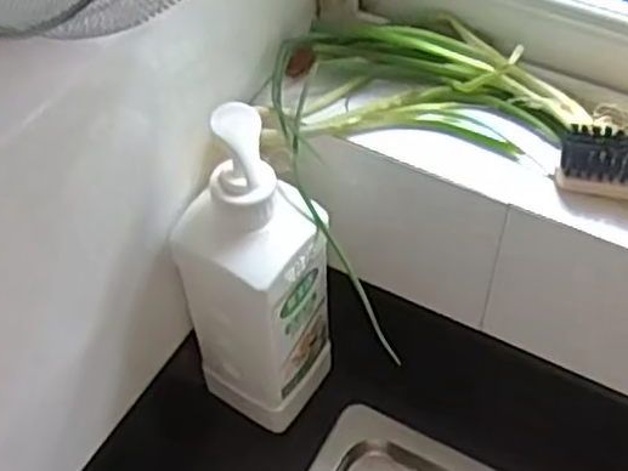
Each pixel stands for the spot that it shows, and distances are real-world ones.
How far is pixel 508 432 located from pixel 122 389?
0.337m

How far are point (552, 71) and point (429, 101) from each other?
0.086m

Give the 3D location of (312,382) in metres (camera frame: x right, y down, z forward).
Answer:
(-0.001, 0.117, 0.651)

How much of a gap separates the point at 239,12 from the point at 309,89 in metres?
0.073

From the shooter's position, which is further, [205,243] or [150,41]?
[205,243]

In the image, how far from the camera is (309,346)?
1.977 feet

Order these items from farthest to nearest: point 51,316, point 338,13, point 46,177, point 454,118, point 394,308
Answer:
point 394,308 → point 338,13 → point 454,118 → point 51,316 → point 46,177

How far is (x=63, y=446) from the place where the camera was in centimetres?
51.2

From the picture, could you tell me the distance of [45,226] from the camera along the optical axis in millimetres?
427

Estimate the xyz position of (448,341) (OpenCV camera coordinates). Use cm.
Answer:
(11.6, 9.1, 69.9)

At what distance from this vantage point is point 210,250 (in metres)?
0.496

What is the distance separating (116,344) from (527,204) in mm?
270

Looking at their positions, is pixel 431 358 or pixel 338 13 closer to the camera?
pixel 338 13

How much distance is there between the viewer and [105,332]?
1.655 feet

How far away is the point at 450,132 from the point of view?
1.745 ft

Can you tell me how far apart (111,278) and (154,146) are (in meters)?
0.083

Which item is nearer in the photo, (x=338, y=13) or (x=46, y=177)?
(x=46, y=177)

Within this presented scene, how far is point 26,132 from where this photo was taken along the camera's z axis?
389mm

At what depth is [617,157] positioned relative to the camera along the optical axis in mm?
478

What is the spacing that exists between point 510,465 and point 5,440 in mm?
422

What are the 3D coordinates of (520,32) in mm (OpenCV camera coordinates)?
(137, -135, 538)

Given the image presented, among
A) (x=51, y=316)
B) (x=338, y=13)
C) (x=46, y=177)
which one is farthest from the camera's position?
(x=338, y=13)

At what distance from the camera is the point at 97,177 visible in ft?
1.472
